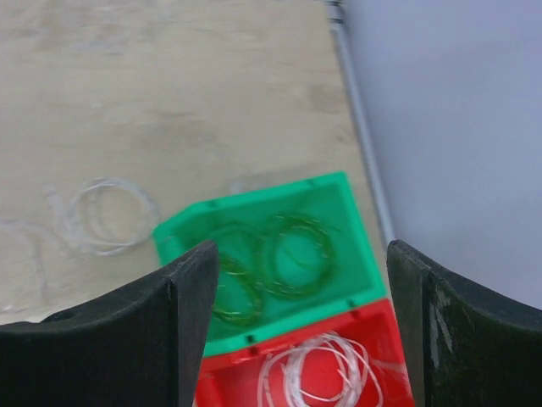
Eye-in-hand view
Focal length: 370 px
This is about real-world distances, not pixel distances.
Determine the distance from the spot at pixel (413, 78) to the spot at pixel (234, 275). Tell me briefly. -> Close to 28.6cm.
What's the camera's distance to the spot at pixel (20, 293)? Tell me briefly. -> Maybe 34.6cm.
Which is nearer in depth, the spot at pixel (109, 315) or the spot at pixel (234, 275)? Answer in a sentence. -> The nearer one is the spot at pixel (109, 315).
depth check: the spot at pixel (244, 335) beyond the spot at pixel (413, 78)? (Y/N) -> N
is the spot at pixel (202, 17) behind the spot at pixel (201, 347) depth-wise
(Y/N) -> Y
